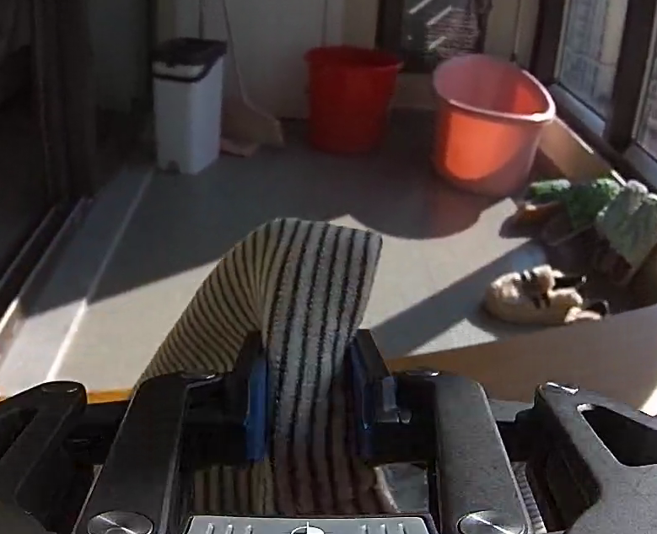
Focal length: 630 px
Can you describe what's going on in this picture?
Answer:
A gripper holds a striped cloth in a sunlit room with a white bin, red and pink tubs, and a few items lying on the floor by the windows.
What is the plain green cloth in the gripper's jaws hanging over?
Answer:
The cloth in the jaws isn't plain green; it is light-coloured with dark stripes.
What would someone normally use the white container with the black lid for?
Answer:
Holding rubbish
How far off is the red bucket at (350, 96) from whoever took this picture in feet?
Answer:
7
